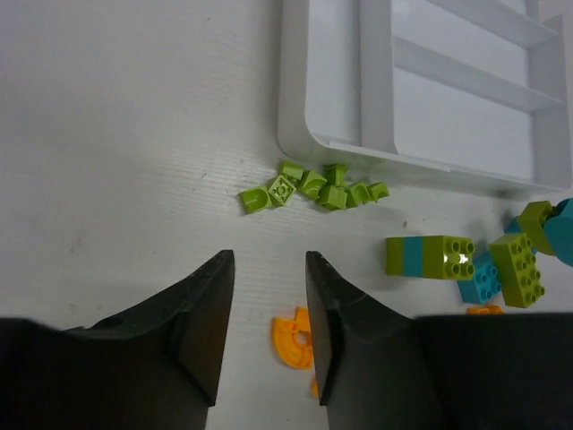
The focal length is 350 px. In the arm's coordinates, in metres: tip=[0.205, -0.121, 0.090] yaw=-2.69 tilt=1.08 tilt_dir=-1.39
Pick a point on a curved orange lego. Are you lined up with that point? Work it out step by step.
Curved orange lego: pixel (291, 335)
Spot straight below the gripper: (218, 260)
Gap right in the picture ~ 0.053 m
Gap up in the picture ~ -0.052 m
Picture right, in the arm's axes = (cos(yaw), sin(yaw)) = (cos(-2.69), sin(-2.69)) = (-0.900, -0.436)
Picture up, in the arm's axes = (-sin(yaw), cos(yaw)) = (0.436, -0.900)
Move = gap right * picture right + gap up * picture up = 0.053 * (-0.900, -0.436) + (-0.052) * (0.436, -0.900) = (-0.070, 0.024) m
Target = tip + move = (0.205, -0.121) + (-0.070, 0.024) = (0.135, -0.097) m
Length of the move = sqrt((-0.070)**2 + 0.024**2) = 0.074 m
Lined up (within 0.02 m)? 0.074 >= 0.02, so no
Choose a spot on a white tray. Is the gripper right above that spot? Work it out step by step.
White tray: pixel (457, 84)
Spot straight below the gripper: (218, 260)
Gap right in the picture ~ 0.232 m
Gap up in the picture ~ 0.172 m
Picture right, in the arm's axes = (cos(yaw), sin(yaw)) = (cos(-2.69), sin(-2.69)) = (-0.900, -0.436)
Picture up, in the arm's axes = (-sin(yaw), cos(yaw)) = (0.436, -0.900)
Move = gap right * picture right + gap up * picture up = 0.232 * (-0.900, -0.436) + 0.172 * (0.436, -0.900) = (-0.134, -0.256) m
Target = tip + move = (0.205, -0.121) + (-0.134, -0.256) = (0.071, -0.377) m
Length of the move = sqrt((-0.134)**2 + (-0.256)**2) = 0.289 m
Lined up (within 0.02 m)? 0.289 >= 0.02, so no
